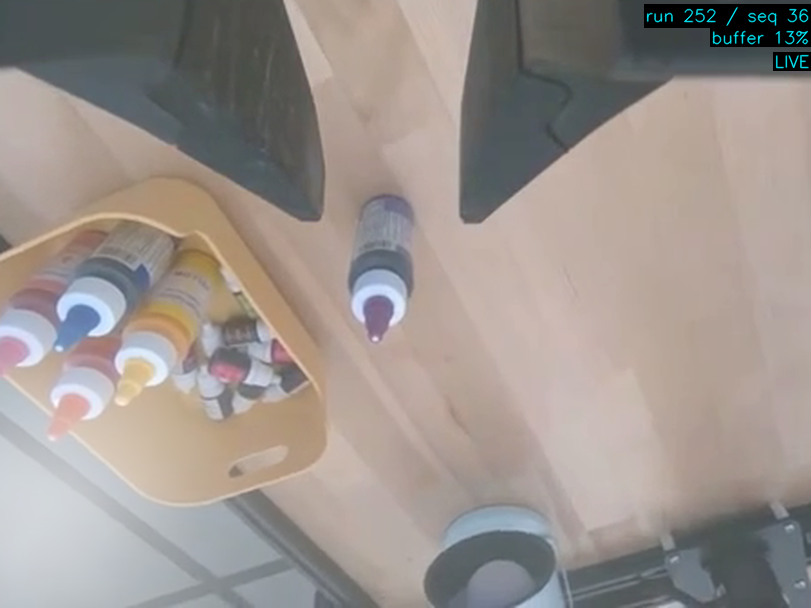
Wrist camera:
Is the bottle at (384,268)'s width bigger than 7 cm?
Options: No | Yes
No
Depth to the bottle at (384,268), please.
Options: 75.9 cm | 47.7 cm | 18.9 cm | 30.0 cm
30.0 cm
